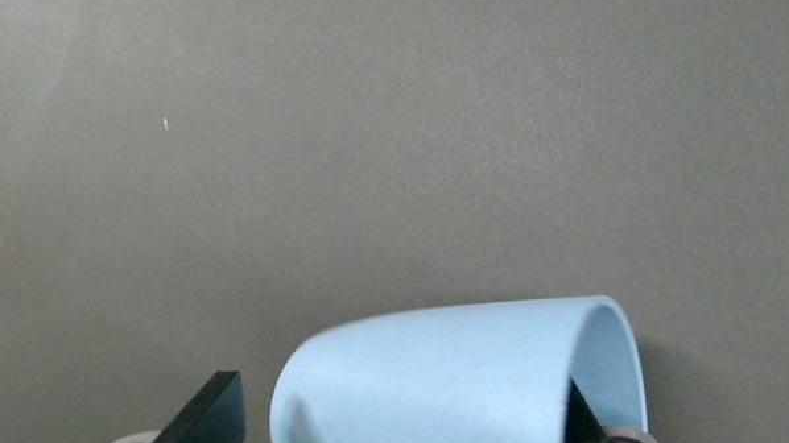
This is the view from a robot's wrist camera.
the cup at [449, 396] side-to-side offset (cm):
right 1.6
